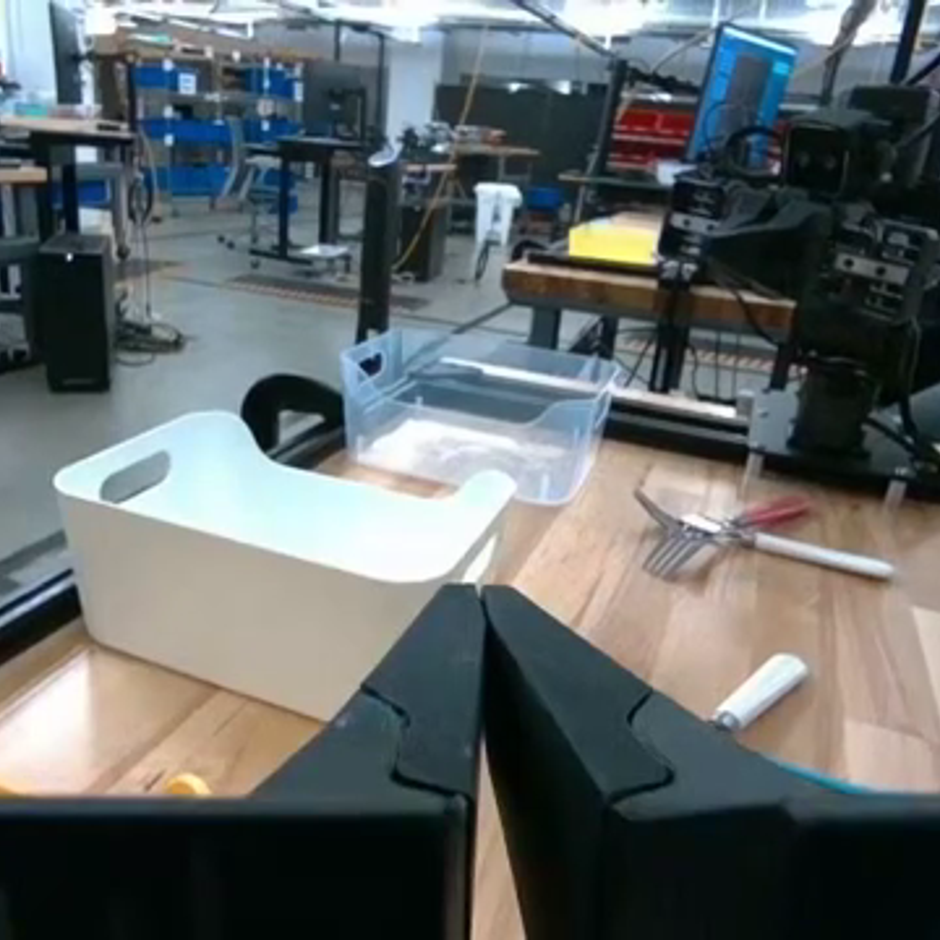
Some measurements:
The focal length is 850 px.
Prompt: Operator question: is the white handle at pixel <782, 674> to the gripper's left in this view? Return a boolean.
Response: False

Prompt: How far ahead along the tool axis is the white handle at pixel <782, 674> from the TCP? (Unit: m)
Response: 0.260

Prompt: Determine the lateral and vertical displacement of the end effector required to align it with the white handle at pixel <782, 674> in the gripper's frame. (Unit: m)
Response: right by 0.173 and down by 0.177

